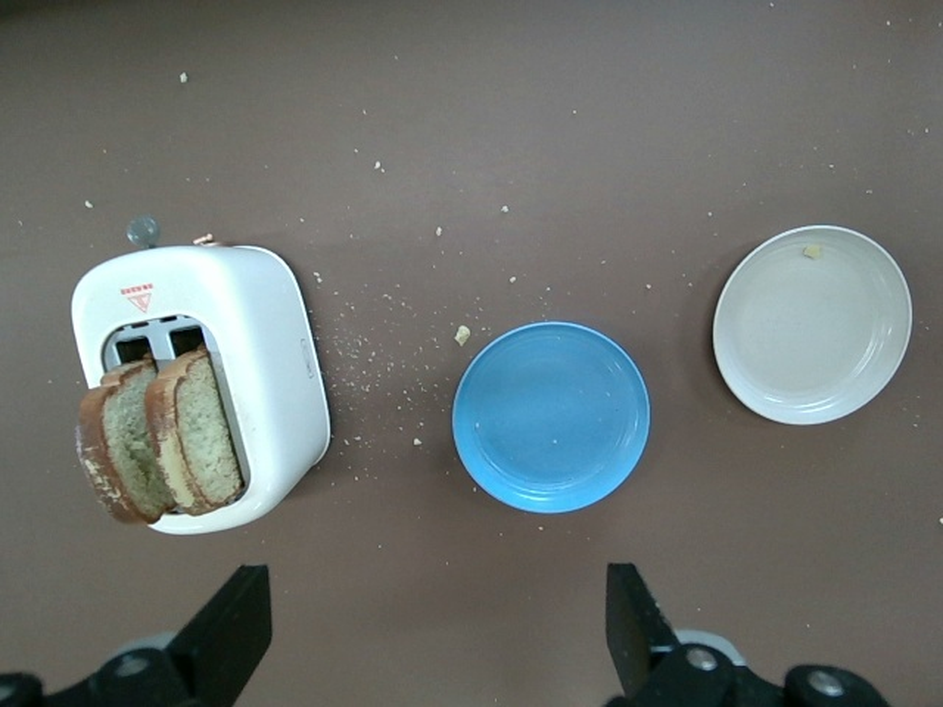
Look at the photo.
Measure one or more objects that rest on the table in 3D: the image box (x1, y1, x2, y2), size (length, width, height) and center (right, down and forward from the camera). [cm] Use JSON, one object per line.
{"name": "white plate", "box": [713, 225, 912, 424], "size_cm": [19.4, 18.5, 2.5], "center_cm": [33.8, -2.6, 56.8]}
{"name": "blue plate", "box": [452, 323, 650, 513], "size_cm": [19.4, 19.1, 1.8], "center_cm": [8.1, 6.6, 58.6]}

